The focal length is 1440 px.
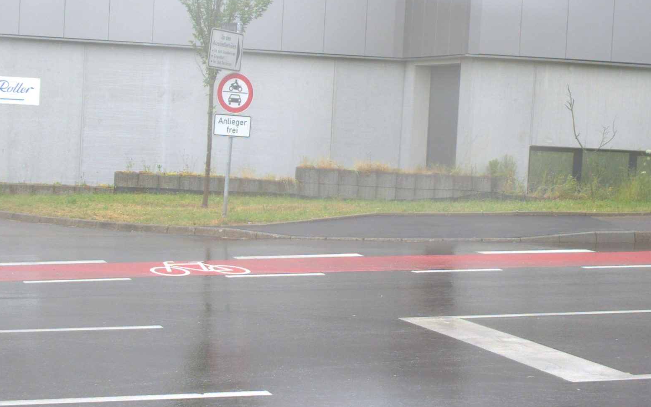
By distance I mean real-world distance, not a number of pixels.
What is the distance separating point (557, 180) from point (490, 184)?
1438mm

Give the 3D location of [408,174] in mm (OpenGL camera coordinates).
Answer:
(1648, 579, -28701)

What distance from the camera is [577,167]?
33.6 meters

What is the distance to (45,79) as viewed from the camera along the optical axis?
32.4 metres

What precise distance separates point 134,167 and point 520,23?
31.5 feet

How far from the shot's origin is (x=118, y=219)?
2148 centimetres

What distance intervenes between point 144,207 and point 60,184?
3.85m

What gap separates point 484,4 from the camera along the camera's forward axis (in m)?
28.9

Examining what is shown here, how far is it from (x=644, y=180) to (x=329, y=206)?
296 inches

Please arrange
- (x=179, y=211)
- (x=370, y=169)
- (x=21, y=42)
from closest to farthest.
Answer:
(x=179, y=211) → (x=370, y=169) → (x=21, y=42)

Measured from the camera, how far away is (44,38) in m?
32.2

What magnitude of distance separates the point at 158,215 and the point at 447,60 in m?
11.7

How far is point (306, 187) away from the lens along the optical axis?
28.3 metres

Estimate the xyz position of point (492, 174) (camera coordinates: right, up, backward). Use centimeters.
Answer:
(338, 57, -2926)

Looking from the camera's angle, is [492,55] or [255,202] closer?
[255,202]

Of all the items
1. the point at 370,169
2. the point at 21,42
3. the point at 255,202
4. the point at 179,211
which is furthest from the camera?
the point at 21,42

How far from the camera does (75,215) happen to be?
2229 cm

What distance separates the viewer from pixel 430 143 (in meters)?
33.6

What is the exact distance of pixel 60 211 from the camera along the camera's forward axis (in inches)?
910

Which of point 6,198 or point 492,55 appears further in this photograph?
point 492,55

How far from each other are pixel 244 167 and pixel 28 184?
7308 millimetres

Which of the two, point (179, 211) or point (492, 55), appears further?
point (492, 55)

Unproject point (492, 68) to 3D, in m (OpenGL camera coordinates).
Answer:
(3.40, 2.72, -29.31)
